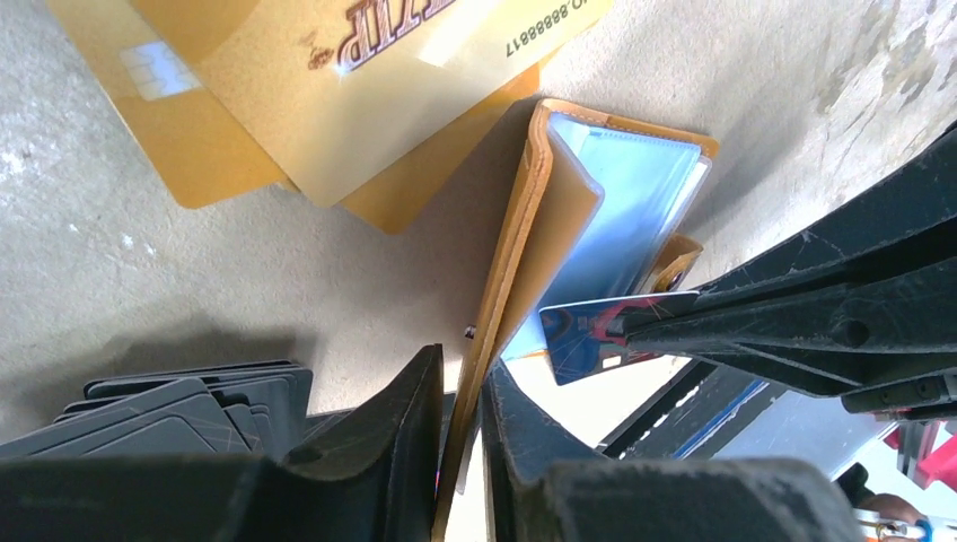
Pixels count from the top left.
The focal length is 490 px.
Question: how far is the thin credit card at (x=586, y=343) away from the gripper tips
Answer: 71 millimetres

